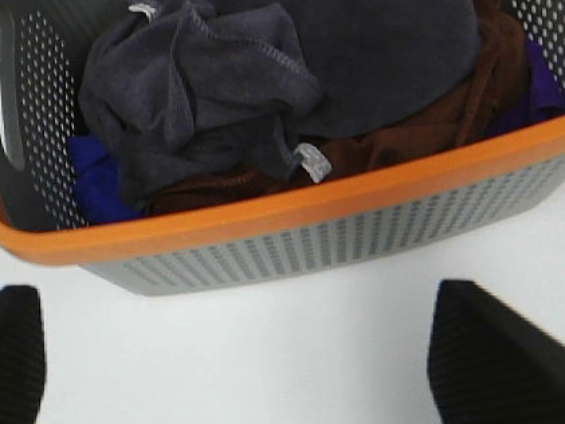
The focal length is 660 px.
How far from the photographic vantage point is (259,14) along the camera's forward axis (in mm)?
443

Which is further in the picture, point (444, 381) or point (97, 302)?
point (97, 302)

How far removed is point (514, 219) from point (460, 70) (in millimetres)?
126

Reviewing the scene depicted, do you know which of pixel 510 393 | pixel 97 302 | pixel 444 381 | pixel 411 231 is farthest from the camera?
pixel 97 302

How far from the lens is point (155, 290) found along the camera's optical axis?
18.25 inches

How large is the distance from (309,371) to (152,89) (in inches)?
8.72

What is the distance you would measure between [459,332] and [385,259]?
1.252 feet

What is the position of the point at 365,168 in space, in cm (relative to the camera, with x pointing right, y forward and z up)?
(5.3, 42.8, 2.8)

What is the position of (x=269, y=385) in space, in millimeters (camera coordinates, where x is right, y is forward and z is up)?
(-10, 471, -119)

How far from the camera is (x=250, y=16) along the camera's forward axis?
1.451ft

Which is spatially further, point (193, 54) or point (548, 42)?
point (548, 42)

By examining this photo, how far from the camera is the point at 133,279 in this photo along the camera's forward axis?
41.7 cm

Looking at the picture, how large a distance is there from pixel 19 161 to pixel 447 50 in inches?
10.81

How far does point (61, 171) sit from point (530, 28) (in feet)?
1.14

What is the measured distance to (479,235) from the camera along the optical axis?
0.49 metres

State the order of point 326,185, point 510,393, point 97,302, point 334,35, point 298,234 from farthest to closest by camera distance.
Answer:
point 97,302 > point 334,35 > point 298,234 > point 326,185 > point 510,393

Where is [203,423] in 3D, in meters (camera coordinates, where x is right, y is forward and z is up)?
(-0.055, 0.468, -0.144)

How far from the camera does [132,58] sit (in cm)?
44.1

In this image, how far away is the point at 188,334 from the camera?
19.15 inches

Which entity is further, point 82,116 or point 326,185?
point 82,116

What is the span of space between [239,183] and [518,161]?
17.5 centimetres

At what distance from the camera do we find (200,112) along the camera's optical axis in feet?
1.35

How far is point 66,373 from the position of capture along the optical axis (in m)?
0.49
